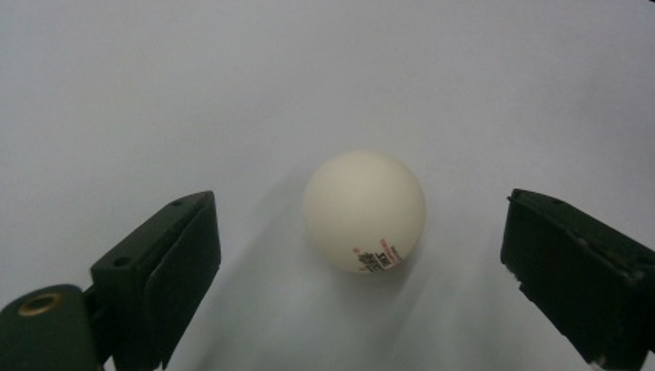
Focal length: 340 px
(1) how wide would u say the ball is
Round it.
Solution: Roughly 4 cm.
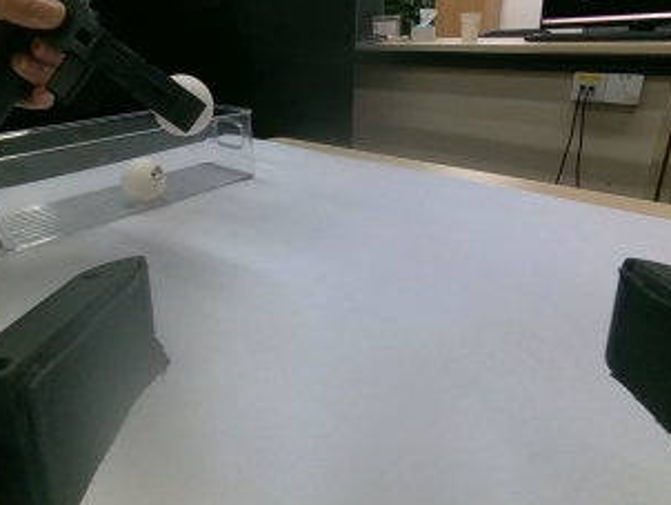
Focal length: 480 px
(2) how wide would u say the white ping-pong ball at x=143, y=174 is
Round it.
Solution: Roughly 4 cm.
